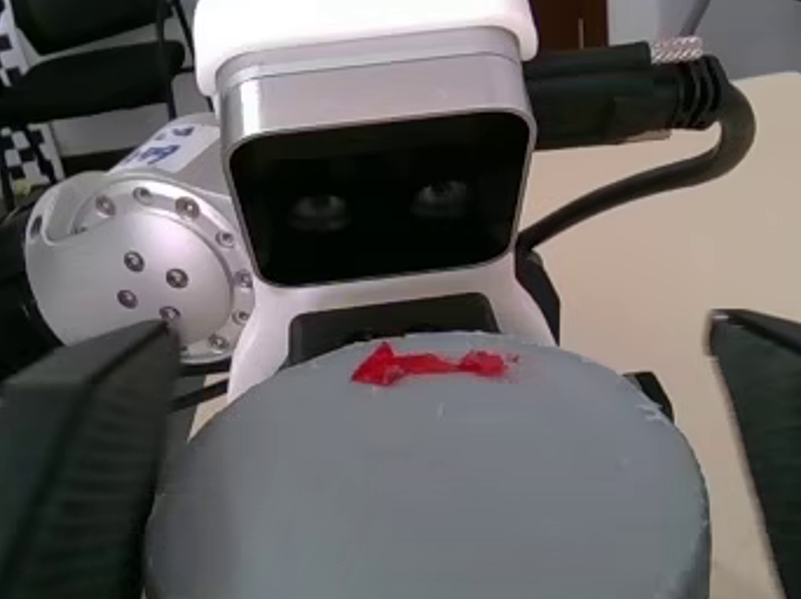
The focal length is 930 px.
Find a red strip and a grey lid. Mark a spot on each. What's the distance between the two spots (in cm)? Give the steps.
Red strip: at (387, 366), depth ≈ 10.0 cm
Grey lid: at (429, 586), depth ≈ 7.3 cm
Gap across the image ≈ 1.5 cm
Depth gap = 10.0 - 7.3 = 2.7 cm
Straight-line distance = √(gap across the image² + depth gap²) = √(1.5² + 2.7²) = 3.1 cm
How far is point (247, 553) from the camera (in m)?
0.077
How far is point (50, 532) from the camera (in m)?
0.064
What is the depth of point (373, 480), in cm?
8.4
